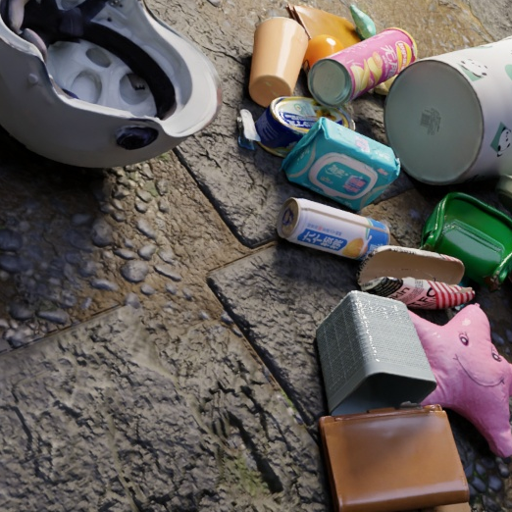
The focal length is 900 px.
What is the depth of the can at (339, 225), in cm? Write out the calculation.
Edge pixels: (279, 212), (387, 245)
True span across the view ~ 13.6 cm
Apparent span = sqrt((387 - 279)**2 + (245 - 212)**2) = 113 px
Depth = focal length * true span / apparent span = 900 * 13.6 / 113 = 108.3 cm
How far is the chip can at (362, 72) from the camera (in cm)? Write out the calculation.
Edge pixels: (309, 92), (415, 43)
True span across the view ~ 16.6 cm
Apparent span = sqrt((415 - 309)**2 + (92 - 43)**2) = 117 px
Depth = focal length * true span / apparent span = 900 * 16.6 / 117 = 127.7 cm
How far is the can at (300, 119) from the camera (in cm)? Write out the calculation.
Edge pixels: (259, 146), (345, 111)
True span across the view ~ 12.4 cm
Apparent span = sqrt((345 - 259)**2 + (146 - 111)**2) = 93 px
Depth = focal length * true span / apparent span = 900 * 12.4 / 93 = 120.0 cm
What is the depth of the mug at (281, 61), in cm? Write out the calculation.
Edge pixels: (278, 16), (267, 106)
True span across the view ~ 12.5 cm
Apparent span = sqrt((278 - 267)**2 + (106 - 16)**2) = 91 px
Depth = focal length * true span / apparent span = 900 * 12.5 / 91 = 123.6 cm
